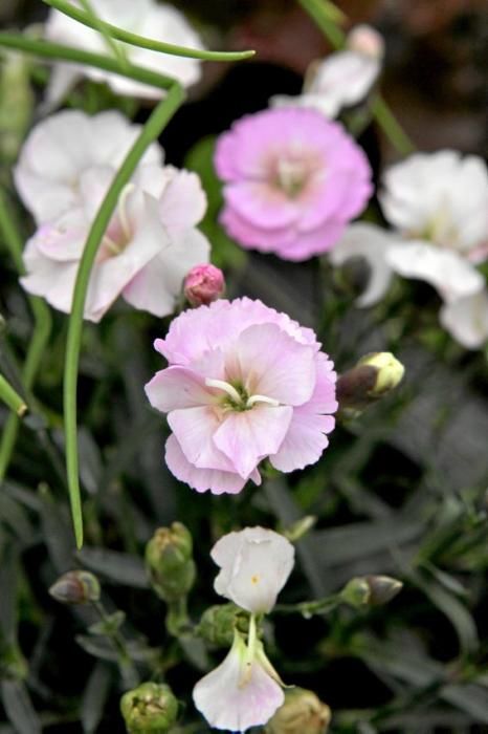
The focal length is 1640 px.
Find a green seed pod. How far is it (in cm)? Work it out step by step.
Location: (171, 562)
Opposite edges: (171, 601), (172, 524)
Size in pixels = sqrt((172 - 171)**2 + (601 - 524)**2) = 77 px
Physical size ~ 1.5 cm
Depth = focal length * physical size / size in pixels = 1640 * 1.5 / 77 = 31.9 cm
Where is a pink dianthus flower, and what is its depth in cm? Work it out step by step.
Location: (242, 394)
Opposite edges: (229, 491), (252, 302)
Size in pixels = sqrt((252 - 229)**2 + (491 - 302)**2) = 190 px
Physical size ~ 3.3 cm
Depth = focal length * physical size / size in pixels = 1640 * 3.3 / 190 = 28.5 cm
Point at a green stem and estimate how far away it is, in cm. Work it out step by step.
Location: (83, 287)
Opposite edges: (76, 542), (174, 83)
Size in pixels = sqrt((174 - 76)**2 + (542 - 83)**2) = 469 px
Physical size ~ 8.8 cm
Depth = focal length * physical size / size in pixels = 1640 * 8.8 / 469 = 30.8 cm
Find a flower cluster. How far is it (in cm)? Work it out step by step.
Location: (134, 223)
Opposite edges: (38, 125), (174, 305)
Size in pixels = sqrt((174 - 38)**2 + (305 - 125)**2) = 226 px
Physical size ~ 4.5 cm
Depth = focal length * physical size / size in pixels = 1640 * 4.5 / 226 = 32.7 cm
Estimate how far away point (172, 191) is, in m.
0.322
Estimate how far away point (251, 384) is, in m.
0.292
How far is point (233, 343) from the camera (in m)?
0.287
